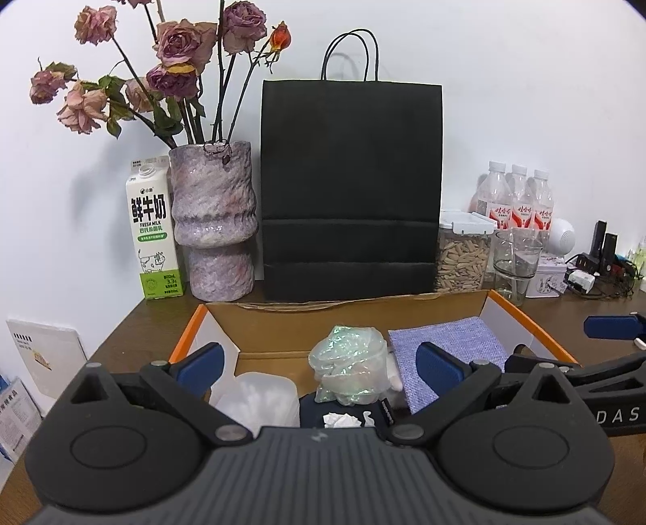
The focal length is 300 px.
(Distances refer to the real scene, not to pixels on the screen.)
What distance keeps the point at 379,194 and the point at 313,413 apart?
29.8cm

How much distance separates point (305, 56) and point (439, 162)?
28.9 cm

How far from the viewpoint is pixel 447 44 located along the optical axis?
0.404 m

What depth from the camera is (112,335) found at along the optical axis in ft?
1.157

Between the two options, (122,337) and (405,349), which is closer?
(405,349)

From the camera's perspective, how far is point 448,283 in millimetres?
461

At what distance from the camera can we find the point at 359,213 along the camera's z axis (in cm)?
41.2

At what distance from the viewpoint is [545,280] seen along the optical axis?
433mm

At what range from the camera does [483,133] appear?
470 mm

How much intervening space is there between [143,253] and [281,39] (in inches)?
14.83

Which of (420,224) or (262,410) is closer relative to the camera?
(262,410)

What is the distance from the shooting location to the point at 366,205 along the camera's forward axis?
408 millimetres

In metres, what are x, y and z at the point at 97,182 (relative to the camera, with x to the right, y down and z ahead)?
(-0.463, -0.182, 0.479)

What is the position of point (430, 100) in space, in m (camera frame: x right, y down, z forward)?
(0.150, -0.232, 0.346)

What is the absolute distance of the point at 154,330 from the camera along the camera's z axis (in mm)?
374

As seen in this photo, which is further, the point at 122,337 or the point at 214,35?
the point at 122,337

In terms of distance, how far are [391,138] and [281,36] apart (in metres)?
0.201

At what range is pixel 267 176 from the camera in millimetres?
392

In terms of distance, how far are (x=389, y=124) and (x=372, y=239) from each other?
0.536 ft

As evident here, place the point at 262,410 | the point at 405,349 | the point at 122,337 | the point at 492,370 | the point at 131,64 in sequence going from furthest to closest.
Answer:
the point at 131,64
the point at 122,337
the point at 405,349
the point at 262,410
the point at 492,370

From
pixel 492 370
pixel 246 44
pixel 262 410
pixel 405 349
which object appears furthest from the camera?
pixel 246 44

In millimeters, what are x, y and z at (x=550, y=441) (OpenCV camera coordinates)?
(51, 38, 44)

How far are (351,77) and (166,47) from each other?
0.316 metres
